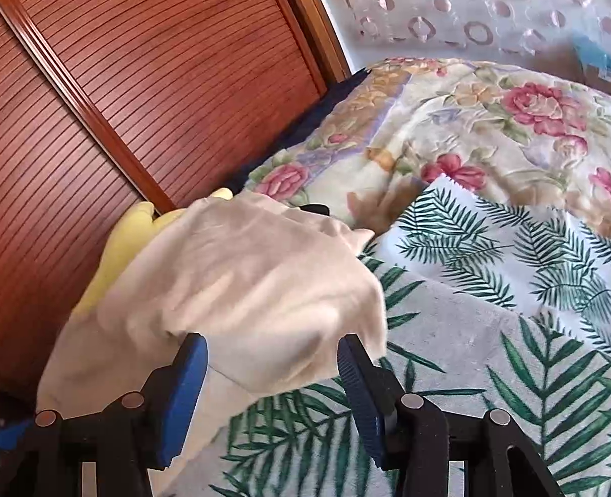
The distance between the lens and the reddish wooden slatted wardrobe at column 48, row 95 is 16.7 inches.
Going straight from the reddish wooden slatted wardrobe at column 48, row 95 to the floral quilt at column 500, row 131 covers 40.6 inches.
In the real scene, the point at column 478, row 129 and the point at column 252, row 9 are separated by 28.5 inches, point to point.
